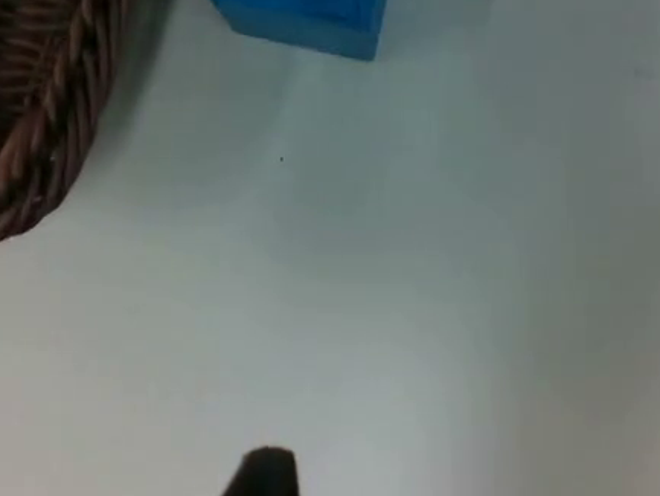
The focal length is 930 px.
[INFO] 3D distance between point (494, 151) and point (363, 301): 68 millimetres.
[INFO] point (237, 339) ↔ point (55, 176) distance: 89 millimetres.
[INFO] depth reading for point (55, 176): 272 millimetres.
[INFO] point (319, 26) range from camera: 284 millimetres.
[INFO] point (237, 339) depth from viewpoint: 325 millimetres.
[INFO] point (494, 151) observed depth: 317 millimetres.
